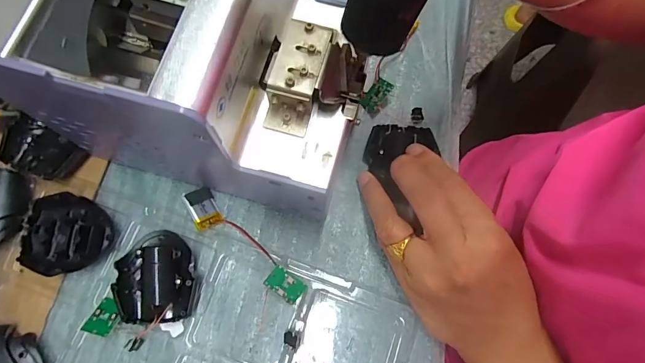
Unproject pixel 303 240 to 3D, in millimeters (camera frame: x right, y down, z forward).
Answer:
(-14, 44, 284)

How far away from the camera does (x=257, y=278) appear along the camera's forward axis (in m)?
0.273

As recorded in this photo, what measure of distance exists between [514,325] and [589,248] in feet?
0.208

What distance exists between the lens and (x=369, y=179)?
27.9cm

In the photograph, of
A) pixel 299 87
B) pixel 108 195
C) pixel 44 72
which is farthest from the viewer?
pixel 108 195

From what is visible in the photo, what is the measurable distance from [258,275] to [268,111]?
0.395 feet

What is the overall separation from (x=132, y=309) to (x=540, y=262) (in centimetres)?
26.6

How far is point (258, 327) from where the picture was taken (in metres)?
0.264

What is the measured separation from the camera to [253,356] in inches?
10.12

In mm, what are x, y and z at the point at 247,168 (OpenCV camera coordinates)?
(-42, -7, 215)

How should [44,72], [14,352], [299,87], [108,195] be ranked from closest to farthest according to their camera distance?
1. [44,72]
2. [299,87]
3. [14,352]
4. [108,195]

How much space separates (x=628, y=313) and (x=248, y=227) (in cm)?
22.7

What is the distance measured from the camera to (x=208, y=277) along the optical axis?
26.9 cm

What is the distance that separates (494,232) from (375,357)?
0.118 metres

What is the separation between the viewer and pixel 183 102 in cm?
15.3

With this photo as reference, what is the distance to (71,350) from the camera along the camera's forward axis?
0.256 meters

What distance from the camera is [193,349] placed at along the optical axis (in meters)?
0.257

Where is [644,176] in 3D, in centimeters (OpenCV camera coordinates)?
(15.6, -0.3, 18.6)

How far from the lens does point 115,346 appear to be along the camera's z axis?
25.8 centimetres

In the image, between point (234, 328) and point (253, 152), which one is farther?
point (234, 328)

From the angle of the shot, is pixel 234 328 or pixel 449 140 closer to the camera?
pixel 234 328

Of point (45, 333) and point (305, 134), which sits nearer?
point (305, 134)

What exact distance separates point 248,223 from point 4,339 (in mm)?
168
